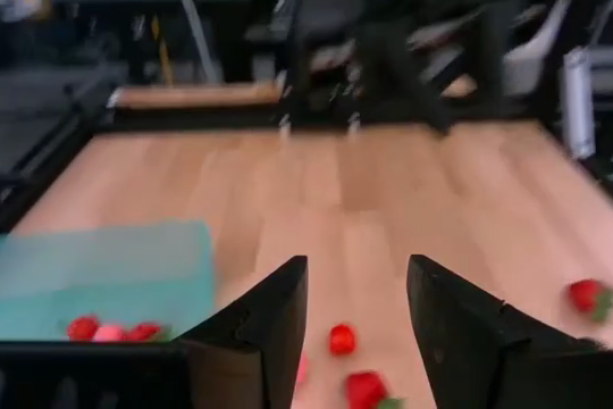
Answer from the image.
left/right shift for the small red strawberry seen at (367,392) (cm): 1.7 to the right
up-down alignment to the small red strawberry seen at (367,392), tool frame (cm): 14.9 down
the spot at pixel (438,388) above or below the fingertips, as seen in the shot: below
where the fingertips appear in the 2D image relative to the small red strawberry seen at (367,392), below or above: above
